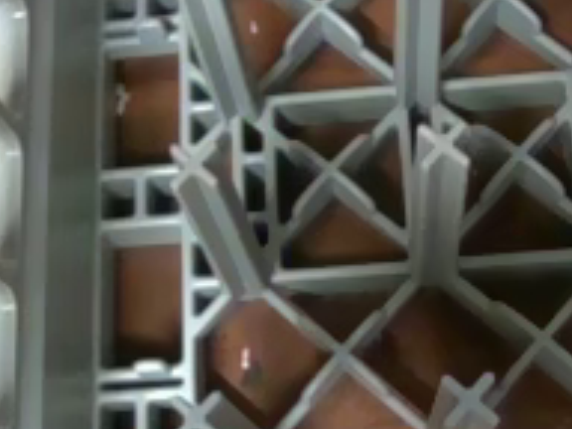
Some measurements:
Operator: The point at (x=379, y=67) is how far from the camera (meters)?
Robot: About 0.295 meters.
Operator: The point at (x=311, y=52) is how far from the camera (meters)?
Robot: About 0.305 meters.
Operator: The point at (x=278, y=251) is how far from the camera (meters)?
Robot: About 0.277 meters.
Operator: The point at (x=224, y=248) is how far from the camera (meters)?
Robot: About 0.241 meters.
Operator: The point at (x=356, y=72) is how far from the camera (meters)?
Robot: About 0.301 meters.
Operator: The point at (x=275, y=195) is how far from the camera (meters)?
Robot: About 0.283 meters.
